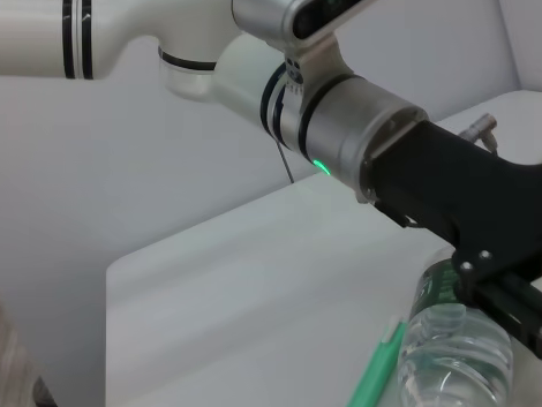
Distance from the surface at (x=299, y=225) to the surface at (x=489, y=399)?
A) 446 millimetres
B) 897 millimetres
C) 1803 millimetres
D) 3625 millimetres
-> A
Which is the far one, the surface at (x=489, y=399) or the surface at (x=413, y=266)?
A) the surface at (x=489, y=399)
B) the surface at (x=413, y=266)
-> B
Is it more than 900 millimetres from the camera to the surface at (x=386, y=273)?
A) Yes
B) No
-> B
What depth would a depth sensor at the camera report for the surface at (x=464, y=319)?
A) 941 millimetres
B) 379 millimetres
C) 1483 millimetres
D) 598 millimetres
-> B
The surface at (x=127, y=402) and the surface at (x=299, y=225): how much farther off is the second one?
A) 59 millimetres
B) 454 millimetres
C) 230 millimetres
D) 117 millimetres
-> C
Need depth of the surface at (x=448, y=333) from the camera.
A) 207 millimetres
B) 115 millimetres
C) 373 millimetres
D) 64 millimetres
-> C
